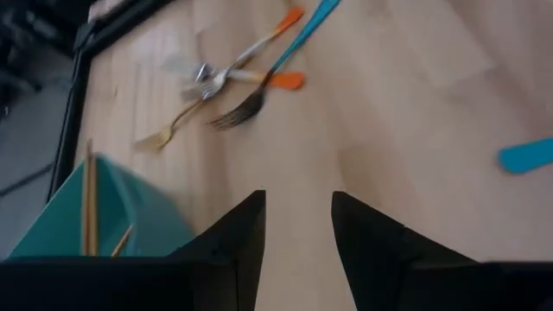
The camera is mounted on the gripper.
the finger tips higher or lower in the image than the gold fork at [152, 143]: Lower.
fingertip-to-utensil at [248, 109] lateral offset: 4.3 cm to the left.
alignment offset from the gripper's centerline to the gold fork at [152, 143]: 17.1 cm to the left, then 4.8 cm down.
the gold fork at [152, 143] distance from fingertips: 30.0 cm.
